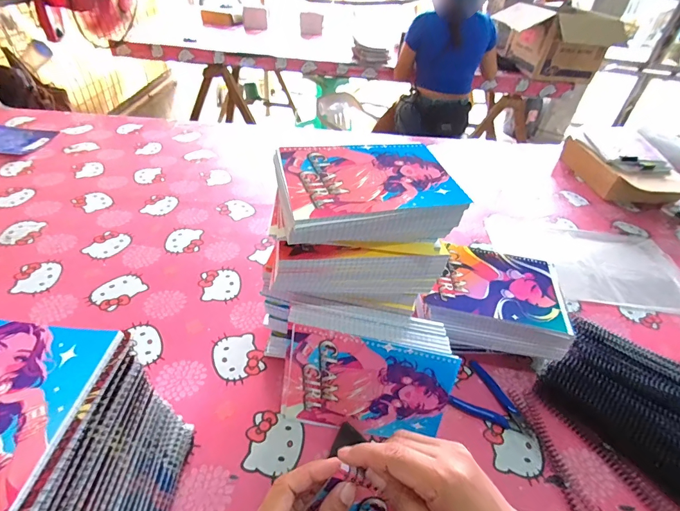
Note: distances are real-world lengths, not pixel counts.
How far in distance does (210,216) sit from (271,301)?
40.4 cm

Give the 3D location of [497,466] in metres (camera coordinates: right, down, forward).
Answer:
(0.203, 0.272, 0.478)

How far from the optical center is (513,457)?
48.5cm

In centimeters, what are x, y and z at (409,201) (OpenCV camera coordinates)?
(7.5, -5.8, 39.9)

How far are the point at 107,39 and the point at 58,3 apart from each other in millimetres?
460

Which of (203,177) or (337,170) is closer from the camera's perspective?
(337,170)

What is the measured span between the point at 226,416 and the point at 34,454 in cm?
27.7

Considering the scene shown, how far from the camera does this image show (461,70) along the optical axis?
1.720 meters

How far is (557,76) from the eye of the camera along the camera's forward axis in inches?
76.37

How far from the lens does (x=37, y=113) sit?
1159 millimetres

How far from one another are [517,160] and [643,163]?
40.1 centimetres

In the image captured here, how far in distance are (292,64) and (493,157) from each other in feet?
3.898

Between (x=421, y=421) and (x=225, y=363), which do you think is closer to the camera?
(x=421, y=421)

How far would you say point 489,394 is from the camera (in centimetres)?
54.9

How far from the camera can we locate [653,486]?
46.6 centimetres

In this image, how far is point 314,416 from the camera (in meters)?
0.494

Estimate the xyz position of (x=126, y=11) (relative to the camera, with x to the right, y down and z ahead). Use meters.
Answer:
(-0.863, -0.985, 1.498)

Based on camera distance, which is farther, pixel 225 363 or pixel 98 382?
pixel 225 363

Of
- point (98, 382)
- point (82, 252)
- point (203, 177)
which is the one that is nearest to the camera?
point (98, 382)

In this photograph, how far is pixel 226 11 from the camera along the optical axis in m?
2.362

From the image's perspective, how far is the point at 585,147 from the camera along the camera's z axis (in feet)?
3.591

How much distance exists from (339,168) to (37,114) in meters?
1.217

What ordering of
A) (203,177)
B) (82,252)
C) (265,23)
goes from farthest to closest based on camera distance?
(265,23)
(203,177)
(82,252)
